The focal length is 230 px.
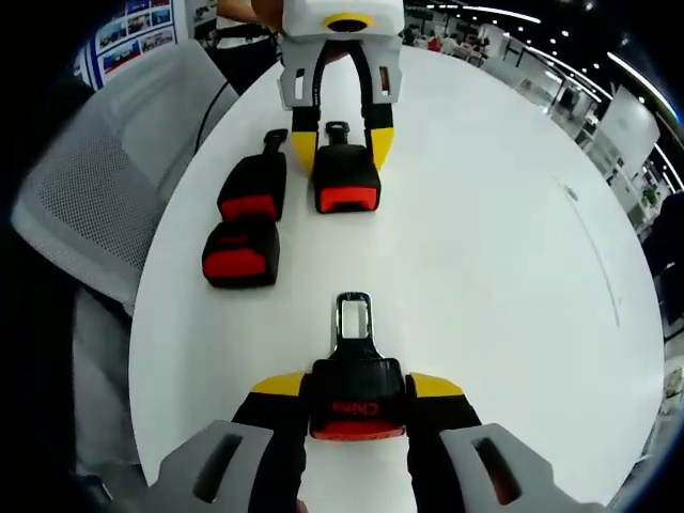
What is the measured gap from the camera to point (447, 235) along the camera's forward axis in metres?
0.19

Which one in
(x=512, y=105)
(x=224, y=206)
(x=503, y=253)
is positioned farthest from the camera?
(x=512, y=105)

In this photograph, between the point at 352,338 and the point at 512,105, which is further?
the point at 512,105

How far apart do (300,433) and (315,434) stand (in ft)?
0.13

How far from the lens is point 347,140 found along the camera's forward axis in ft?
0.80

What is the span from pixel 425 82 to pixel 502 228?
1.596 feet

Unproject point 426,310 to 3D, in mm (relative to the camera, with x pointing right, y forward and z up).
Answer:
(56, 155, -33)

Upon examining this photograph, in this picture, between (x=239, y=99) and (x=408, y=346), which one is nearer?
(x=408, y=346)

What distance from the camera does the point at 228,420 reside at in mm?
109

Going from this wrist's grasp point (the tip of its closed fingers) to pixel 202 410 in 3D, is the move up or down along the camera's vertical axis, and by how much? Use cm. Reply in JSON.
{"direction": "down", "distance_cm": 4.1}

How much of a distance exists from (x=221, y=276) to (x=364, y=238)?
11.1cm

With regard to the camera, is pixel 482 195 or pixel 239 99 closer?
pixel 482 195

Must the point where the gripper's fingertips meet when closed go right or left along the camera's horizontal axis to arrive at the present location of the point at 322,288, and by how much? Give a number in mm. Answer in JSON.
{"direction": "left", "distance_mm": 23}

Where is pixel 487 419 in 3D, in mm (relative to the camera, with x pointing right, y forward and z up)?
(103, 116, -116)

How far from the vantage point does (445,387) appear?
84 millimetres

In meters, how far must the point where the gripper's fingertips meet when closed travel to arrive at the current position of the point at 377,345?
0.02

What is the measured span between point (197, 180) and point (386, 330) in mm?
255

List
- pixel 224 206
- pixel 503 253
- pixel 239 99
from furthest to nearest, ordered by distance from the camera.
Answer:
1. pixel 239 99
2. pixel 503 253
3. pixel 224 206

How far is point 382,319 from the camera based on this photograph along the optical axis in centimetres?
15.1

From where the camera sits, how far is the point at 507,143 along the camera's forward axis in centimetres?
30.2

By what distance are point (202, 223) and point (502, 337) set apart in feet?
0.93

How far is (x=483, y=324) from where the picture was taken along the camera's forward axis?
0.496ft

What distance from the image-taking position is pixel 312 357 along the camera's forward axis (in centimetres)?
13.6

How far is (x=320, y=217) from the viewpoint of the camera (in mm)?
187

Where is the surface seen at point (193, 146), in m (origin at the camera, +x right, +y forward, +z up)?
(-0.243, 0.258, 0.184)

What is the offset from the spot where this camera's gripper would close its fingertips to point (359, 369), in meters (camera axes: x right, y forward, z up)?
(0.001, -0.014, 0.006)

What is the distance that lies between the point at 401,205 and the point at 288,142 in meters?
0.16
